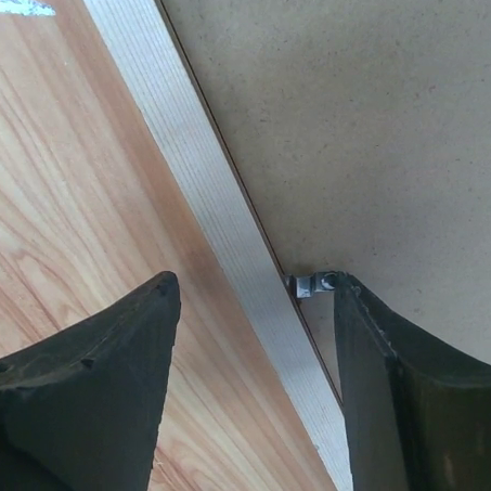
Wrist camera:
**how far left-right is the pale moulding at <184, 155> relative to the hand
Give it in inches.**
Left 0.7 inches.

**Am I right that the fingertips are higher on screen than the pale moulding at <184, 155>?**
No.

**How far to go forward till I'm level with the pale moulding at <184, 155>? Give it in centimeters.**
1.7 centimeters.

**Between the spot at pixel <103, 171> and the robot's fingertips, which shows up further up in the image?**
The spot at pixel <103, 171>.

